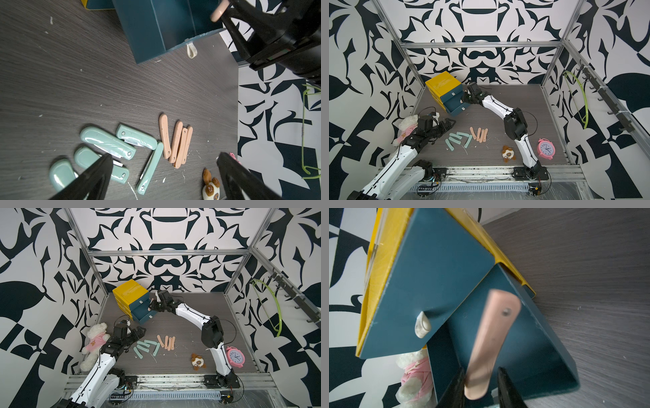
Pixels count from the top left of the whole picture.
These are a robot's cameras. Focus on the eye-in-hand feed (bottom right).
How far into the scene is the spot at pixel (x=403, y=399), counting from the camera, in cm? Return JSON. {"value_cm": 30.6}
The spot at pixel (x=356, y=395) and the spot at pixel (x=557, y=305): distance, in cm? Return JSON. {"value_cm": 67.1}
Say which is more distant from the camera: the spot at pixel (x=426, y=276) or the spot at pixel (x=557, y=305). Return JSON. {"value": "spot at pixel (x=557, y=305)"}
